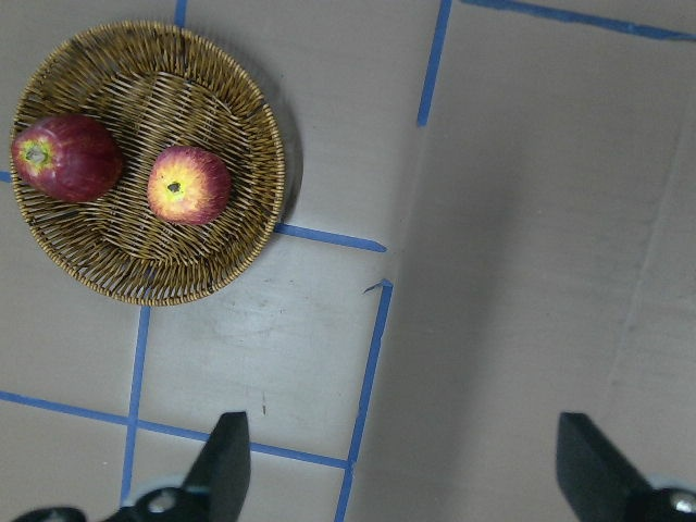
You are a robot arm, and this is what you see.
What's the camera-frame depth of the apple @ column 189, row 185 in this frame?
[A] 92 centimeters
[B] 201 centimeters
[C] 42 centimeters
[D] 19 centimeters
[C]
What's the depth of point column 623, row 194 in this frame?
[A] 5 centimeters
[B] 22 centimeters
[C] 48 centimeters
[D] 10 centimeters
[C]
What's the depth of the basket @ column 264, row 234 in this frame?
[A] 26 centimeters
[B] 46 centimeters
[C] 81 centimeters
[B]
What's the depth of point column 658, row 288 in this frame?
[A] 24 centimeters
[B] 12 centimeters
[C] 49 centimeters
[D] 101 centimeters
[C]
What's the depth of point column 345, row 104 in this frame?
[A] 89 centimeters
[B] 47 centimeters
[B]
